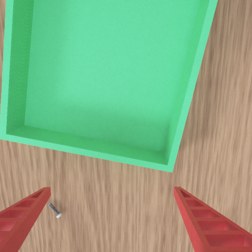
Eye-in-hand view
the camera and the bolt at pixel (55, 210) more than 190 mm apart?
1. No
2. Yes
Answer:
2
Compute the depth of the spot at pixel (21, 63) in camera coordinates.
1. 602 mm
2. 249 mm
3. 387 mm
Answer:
2
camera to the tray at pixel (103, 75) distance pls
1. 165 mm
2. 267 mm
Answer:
2
